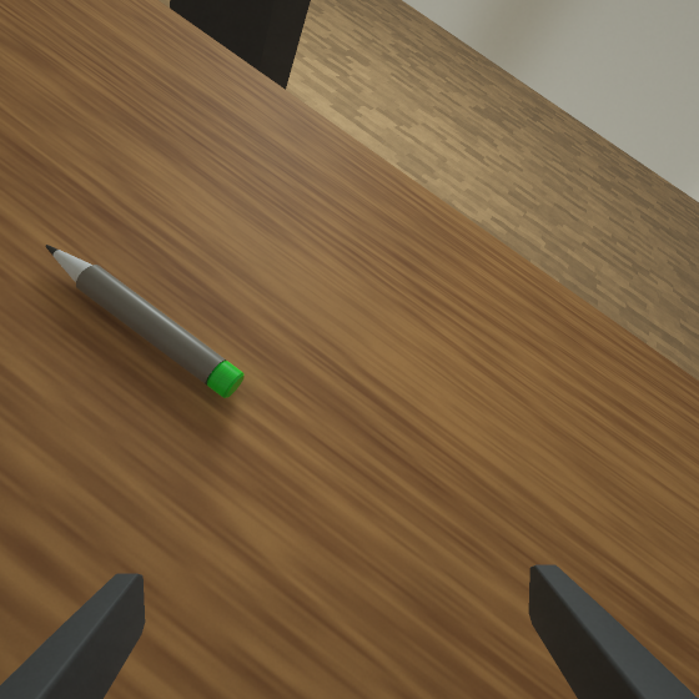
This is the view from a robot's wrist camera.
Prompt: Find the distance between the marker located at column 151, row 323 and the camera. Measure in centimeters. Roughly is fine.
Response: 20cm.

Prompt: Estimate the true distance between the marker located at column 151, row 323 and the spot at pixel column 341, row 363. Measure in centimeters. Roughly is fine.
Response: 10cm.

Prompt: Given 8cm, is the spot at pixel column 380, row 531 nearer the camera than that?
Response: No.

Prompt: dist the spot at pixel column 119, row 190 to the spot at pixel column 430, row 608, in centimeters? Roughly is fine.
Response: 26cm.

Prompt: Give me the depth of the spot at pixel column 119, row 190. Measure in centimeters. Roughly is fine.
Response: 25cm.

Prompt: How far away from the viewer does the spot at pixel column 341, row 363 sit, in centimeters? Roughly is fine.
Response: 24cm.

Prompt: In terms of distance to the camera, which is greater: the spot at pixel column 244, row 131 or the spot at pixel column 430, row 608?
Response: The spot at pixel column 244, row 131.

